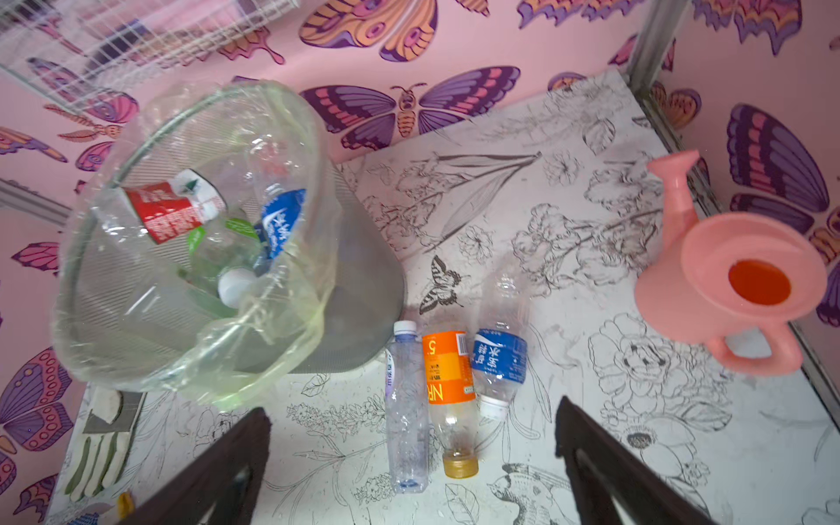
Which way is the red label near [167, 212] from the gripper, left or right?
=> Left.
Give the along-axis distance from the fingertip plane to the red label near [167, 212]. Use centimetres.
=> Roughly 18.9 centimetres.
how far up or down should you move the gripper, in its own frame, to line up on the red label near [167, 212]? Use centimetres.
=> Up 0.3 centimetres.
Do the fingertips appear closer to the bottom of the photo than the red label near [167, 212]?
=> Yes.
